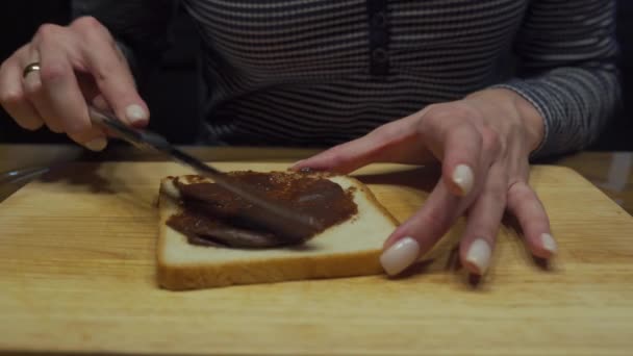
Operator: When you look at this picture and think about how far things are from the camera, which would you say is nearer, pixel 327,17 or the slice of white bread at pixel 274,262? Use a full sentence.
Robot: In this photo, of pixel 327,17 and the slice of white bread at pixel 274,262, the one closer to the camera is the slice of white bread at pixel 274,262.
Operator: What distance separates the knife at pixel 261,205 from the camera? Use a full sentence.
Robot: The camera is separated from the knife at pixel 261,205 by 44.0 centimetres.
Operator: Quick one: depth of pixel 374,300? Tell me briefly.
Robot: Looking through the camera, pixel 374,300 is about 41.1 centimetres away.
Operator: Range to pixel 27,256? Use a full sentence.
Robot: In this image, the depth of pixel 27,256 is roughly 45.0 centimetres.
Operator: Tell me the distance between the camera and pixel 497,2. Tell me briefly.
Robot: The camera sees pixel 497,2 at a depth of 57.0 centimetres.
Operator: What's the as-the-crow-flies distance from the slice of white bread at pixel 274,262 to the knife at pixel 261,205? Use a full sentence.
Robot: The 3D distance between the slice of white bread at pixel 274,262 and the knife at pixel 261,205 comes to 3.1 centimetres.
